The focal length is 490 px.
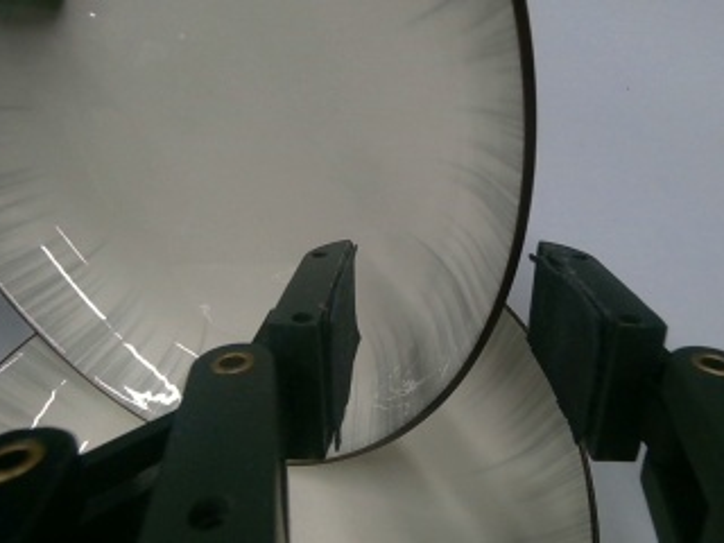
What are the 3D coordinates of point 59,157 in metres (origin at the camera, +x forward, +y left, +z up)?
(0.170, 0.098, 0.037)

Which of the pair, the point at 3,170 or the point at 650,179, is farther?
the point at 650,179

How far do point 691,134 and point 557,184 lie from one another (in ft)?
0.240

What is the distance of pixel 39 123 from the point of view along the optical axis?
0.165 metres

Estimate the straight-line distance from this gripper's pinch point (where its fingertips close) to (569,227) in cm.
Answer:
11.6

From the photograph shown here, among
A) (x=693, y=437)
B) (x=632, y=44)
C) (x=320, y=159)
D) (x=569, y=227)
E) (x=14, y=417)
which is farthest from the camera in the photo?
(x=632, y=44)

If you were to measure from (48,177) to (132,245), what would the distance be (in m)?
0.033

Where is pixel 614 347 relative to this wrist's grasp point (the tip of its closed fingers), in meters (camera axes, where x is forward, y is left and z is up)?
(-0.042, -0.018, -0.005)

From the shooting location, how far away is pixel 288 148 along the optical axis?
14.6 centimetres

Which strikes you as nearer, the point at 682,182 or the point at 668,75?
the point at 682,182

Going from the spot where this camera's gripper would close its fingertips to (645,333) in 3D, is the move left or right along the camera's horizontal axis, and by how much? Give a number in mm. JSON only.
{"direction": "right", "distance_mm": 22}

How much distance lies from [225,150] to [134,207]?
0.041 metres

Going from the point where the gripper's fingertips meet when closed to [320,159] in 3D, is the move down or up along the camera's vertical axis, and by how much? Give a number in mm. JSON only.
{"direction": "up", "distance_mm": 38}

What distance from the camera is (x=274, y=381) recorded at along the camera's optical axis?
0.068 metres

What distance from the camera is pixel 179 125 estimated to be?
162mm

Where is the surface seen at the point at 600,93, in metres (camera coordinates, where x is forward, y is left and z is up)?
(0.263, -0.134, 0.100)

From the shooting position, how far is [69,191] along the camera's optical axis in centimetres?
17.3

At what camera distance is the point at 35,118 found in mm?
165

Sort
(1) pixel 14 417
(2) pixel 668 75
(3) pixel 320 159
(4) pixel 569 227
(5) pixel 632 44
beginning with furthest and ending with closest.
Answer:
(5) pixel 632 44 → (2) pixel 668 75 → (4) pixel 569 227 → (1) pixel 14 417 → (3) pixel 320 159

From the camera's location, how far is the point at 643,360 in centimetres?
6.9

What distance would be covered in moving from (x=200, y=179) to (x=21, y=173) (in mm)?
56

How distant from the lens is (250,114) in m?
0.148

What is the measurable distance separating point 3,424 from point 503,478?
152 mm

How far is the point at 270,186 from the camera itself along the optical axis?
0.513 feet

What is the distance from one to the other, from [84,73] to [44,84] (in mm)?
13

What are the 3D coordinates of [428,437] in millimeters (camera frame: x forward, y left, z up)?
(140, -19, -48)
